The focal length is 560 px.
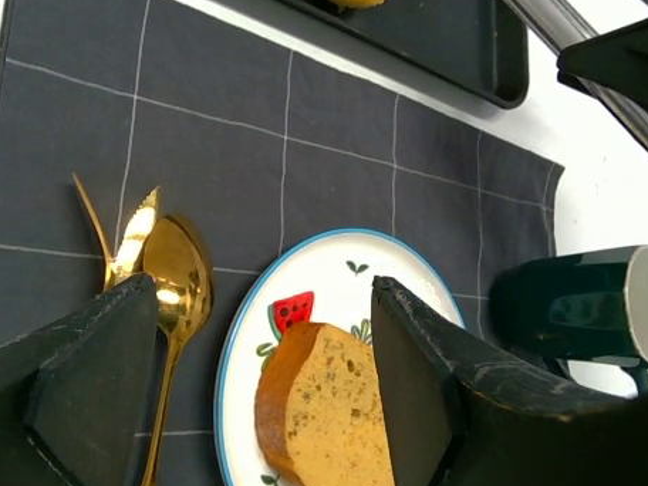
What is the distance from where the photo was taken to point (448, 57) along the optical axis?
0.471 m

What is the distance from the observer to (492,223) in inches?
18.78

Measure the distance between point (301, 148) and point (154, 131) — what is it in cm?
10.0

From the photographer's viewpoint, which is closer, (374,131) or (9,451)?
(9,451)

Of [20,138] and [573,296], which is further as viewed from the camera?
[573,296]

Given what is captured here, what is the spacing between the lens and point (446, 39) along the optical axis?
1.552 ft

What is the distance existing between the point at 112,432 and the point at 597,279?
365 millimetres

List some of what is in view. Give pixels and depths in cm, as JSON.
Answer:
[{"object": "dark green mug", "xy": [586, 301], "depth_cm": 39.9}, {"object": "white blue-rimmed plate", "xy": [328, 270], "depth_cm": 35.2}]

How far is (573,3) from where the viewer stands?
638 millimetres

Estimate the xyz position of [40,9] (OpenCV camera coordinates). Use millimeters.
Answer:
(-141, -116, 262)

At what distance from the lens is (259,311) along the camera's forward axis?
31.5cm

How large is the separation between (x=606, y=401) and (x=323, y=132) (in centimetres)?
31.7

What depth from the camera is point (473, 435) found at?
72 millimetres

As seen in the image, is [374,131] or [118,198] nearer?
[118,198]

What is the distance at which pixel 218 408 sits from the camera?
280mm

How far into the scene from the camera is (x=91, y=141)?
27.2cm

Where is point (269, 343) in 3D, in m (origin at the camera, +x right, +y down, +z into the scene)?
(-0.031, 0.057, 0.318)

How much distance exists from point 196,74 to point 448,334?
260mm
